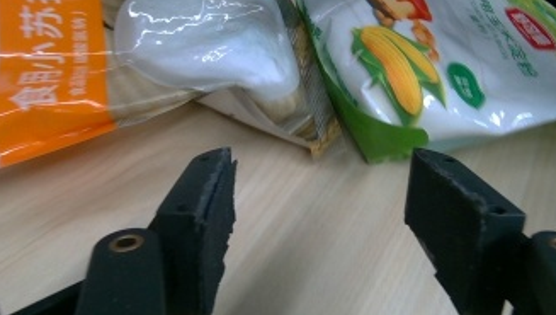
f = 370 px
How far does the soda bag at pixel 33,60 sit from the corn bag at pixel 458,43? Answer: 18.7 centimetres.
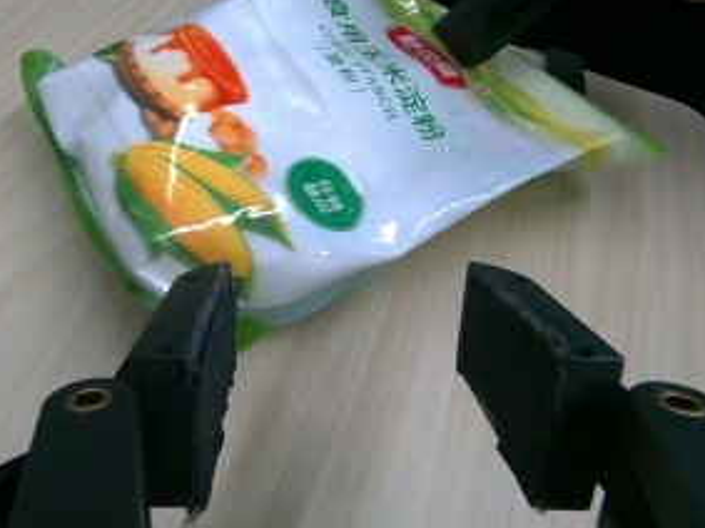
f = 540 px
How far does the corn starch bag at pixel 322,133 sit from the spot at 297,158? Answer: 1.5 centimetres.
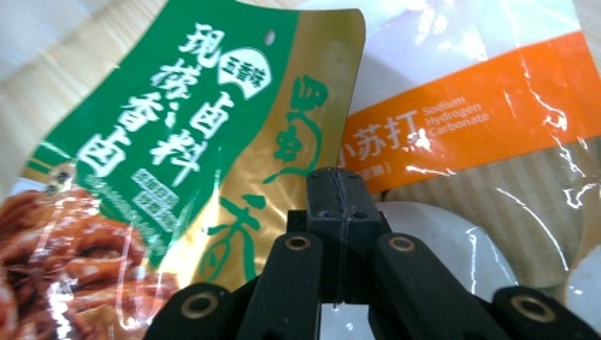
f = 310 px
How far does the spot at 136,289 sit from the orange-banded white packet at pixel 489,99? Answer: 15.8 centimetres.
